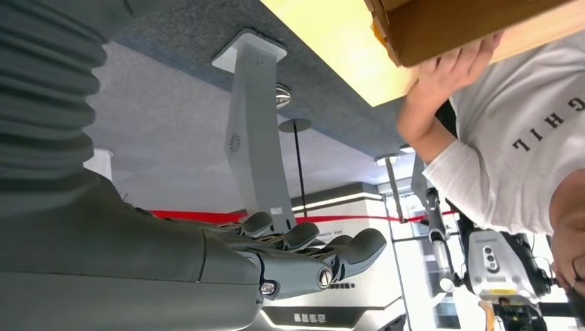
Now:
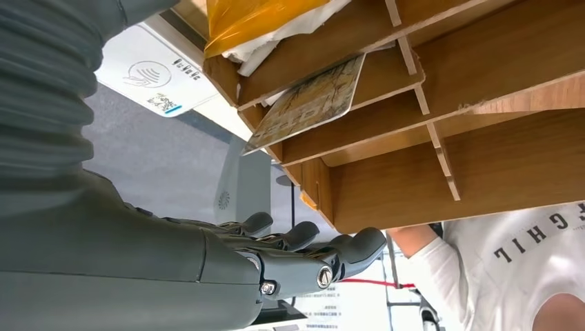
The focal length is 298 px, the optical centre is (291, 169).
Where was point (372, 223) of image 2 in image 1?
[438, 48]
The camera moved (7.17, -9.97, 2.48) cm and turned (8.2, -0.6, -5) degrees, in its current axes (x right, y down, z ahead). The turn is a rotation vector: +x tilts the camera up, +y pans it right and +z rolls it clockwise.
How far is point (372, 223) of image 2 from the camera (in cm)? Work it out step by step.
In image 1: (438, 48)
Lens distortion: small
With the camera's turn undone = (438, 48) rotated by (-8.2, 0.6, 5) degrees = (443, 107)
Shift in y = 107 − 223 = -116 px
Pixels from centre = 107 − 169 = -62 px
Depth = (focal length × move down − pixels from centre × move ahead) / shift = (298 × (-9.97) − (-62) × 2.48) / (-116) = (-2971.06 − (-153.76)) / (-116) = -2817.3 / (-116) = 24.3 cm
